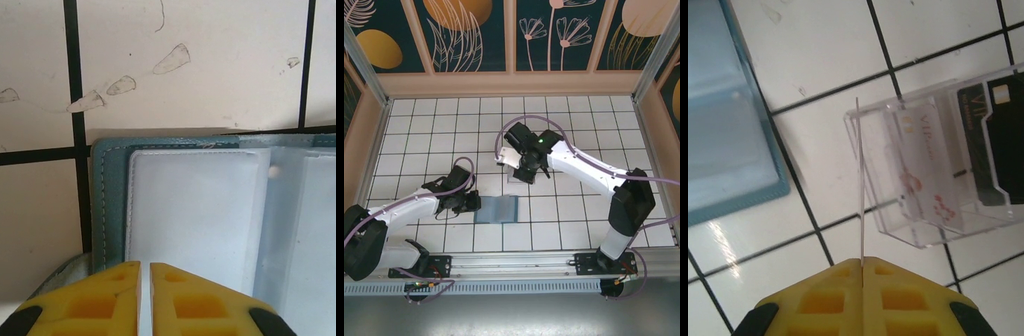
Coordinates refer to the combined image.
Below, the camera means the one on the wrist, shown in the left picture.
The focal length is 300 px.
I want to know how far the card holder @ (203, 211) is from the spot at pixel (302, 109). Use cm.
6.7
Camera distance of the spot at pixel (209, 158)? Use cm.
11.1
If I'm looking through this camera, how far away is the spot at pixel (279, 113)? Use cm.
13.1
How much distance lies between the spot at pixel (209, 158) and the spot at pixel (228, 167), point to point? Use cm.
0.9
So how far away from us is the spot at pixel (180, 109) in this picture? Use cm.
11.0
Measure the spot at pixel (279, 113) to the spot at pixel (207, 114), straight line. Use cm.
3.6
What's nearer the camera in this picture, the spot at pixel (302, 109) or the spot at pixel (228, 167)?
spot at pixel (228, 167)
